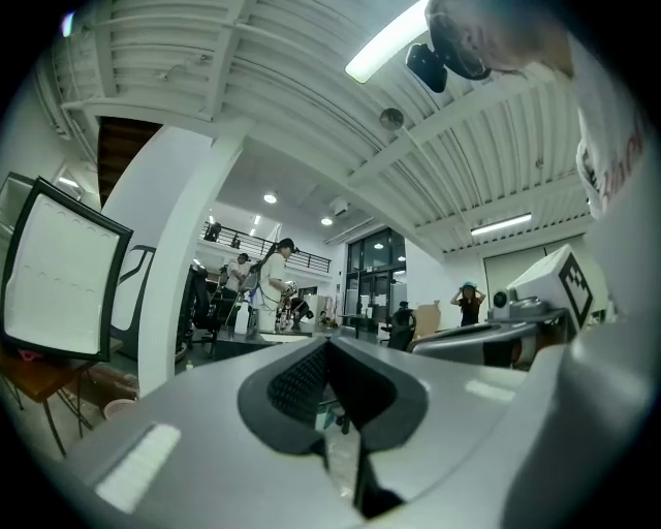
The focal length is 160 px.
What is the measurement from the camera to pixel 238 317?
0.891 metres

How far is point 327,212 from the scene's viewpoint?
6902mm

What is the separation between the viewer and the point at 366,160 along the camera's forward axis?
1.722 m

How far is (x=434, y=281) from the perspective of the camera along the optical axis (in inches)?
160.81

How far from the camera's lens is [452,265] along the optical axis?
373.7 centimetres

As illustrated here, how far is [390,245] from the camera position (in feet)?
19.769

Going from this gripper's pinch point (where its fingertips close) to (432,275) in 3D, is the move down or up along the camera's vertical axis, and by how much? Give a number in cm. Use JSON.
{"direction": "down", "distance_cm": 30.3}

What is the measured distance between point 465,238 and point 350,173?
10.465ft

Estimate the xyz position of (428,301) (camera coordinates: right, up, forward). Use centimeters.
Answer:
(289.8, -111.5, 409.4)

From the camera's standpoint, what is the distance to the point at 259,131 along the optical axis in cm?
127.3

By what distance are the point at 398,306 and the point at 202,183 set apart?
5825mm

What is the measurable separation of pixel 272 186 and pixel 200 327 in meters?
5.707

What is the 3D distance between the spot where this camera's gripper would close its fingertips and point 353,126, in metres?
1.891

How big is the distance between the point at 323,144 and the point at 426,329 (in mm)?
4808

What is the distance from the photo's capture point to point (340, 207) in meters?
5.940

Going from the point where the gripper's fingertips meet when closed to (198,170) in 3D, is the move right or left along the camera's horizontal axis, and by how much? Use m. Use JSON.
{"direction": "left", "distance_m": 1.031}

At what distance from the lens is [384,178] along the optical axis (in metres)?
1.929

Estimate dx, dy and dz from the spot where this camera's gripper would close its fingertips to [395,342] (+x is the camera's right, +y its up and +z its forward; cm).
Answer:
(49.9, -56.3, 97.6)

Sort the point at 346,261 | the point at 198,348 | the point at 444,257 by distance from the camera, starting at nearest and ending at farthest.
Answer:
1. the point at 198,348
2. the point at 444,257
3. the point at 346,261

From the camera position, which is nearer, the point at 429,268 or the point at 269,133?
the point at 269,133

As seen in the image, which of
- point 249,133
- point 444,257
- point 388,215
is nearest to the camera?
point 249,133

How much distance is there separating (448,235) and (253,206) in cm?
728.3

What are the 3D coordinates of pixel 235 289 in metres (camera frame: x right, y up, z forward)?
(-1.790, -0.504, 2.697)

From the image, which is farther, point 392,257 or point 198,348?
point 392,257

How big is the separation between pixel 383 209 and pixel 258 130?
196.9 centimetres

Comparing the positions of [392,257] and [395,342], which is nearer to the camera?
[395,342]

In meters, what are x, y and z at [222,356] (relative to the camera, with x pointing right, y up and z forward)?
(-0.534, -0.467, 0.618)
